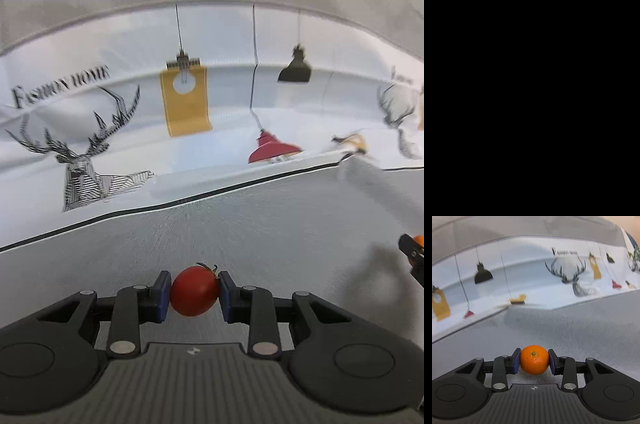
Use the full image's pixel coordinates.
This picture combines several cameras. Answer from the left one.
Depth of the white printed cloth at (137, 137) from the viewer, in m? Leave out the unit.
0.30
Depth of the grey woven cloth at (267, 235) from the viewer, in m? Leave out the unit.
0.24
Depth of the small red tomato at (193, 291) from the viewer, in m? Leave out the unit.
0.13
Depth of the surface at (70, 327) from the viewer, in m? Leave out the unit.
0.06
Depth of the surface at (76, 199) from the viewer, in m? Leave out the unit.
0.25
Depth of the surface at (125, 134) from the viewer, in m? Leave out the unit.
0.30
